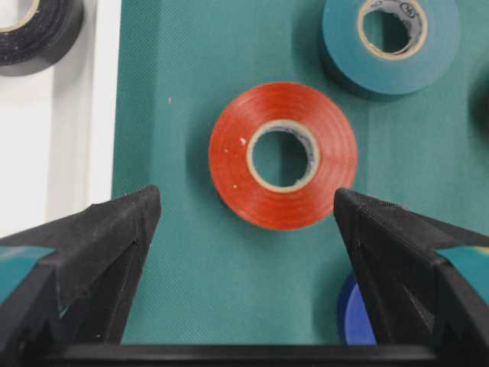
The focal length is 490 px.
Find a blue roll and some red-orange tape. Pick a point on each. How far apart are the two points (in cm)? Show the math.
Blue roll: pixel (374, 72), depth ≈ 24.9 cm
Red-orange tape: pixel (289, 107), depth ≈ 24.4 cm
Offset in the image plane ≈ 4.8 cm
Depth offset = 24.9 − 24.4 = 0.5 cm
Distance = √(offset in the image plane² + depth offset²) = √(4.8² + 0.5²) = 4.8 cm
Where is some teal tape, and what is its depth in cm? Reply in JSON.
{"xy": [17, 260], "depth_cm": 9.8}
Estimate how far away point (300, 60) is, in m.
0.27
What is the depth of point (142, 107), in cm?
25.7
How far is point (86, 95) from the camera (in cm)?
25.3
